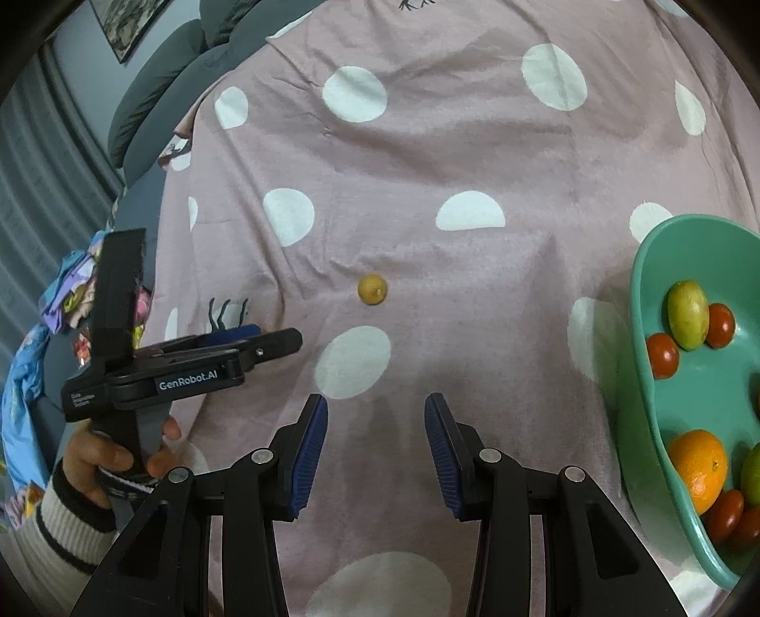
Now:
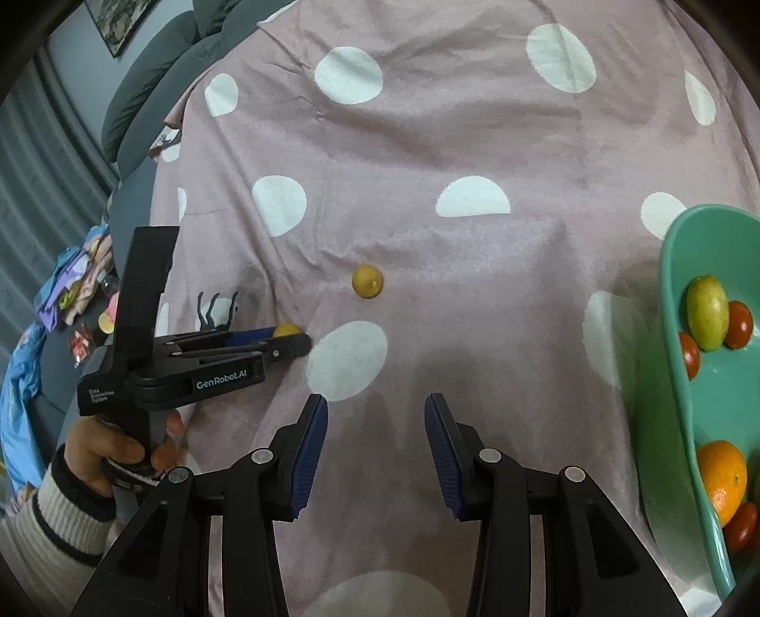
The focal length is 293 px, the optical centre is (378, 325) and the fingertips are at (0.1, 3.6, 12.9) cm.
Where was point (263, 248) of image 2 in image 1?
[273, 257]
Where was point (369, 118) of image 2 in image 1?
[374, 135]
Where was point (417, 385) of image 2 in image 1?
[418, 386]
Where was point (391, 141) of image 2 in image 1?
[396, 157]
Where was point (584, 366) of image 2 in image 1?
[569, 365]
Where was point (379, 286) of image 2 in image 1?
[383, 294]
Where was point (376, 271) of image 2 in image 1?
[381, 280]
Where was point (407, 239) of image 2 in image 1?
[410, 251]
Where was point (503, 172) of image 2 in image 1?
[500, 188]
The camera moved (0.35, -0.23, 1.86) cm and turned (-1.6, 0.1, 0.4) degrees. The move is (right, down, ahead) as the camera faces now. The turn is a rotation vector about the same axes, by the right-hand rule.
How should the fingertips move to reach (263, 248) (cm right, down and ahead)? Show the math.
In image 1: (273, 257)
Lens distortion: small
Without the rotation = (273, 257) rotated by (1.6, -0.1, -0.4) degrees = (271, 249)
Parallax in x = 271 - 263 = 8 px, too small to triangulate
Estimated depth ≈ 28.1 cm
Right of the camera ≈ -12.0 cm
Down from the camera ≈ -8.0 cm
Offset = (right, down, depth) - fingertips = (-12.0, -8.0, 28.1) - (0.1, 3.6, 12.9) = (-12.1, -11.6, 15.2) cm
Between the fingers? no
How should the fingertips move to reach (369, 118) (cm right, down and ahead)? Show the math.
In image 1: (374, 135)
Lens distortion: too large to triangulate
Estimated depth ≈ 22.4 cm
Right of the camera ≈ -0.9 cm
Down from the camera ≈ -19.3 cm
Offset = (right, down, depth) - fingertips = (-0.9, -19.3, 22.4) - (0.1, 3.6, 12.9) = (-1.0, -22.9, 9.5) cm
Between the fingers? no
